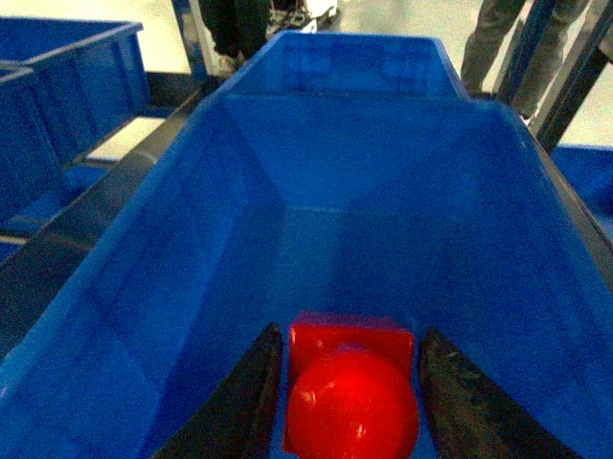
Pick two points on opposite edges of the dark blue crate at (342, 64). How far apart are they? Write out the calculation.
Real span ≈ 33.4 cm
Opposite edges: (249, 62), (452, 67)
Span in pixels = √((452 - 249)² + (67 - 62)²) = 203 px
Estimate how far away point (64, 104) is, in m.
0.653
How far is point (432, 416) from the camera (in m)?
0.084
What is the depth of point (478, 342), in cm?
38.1
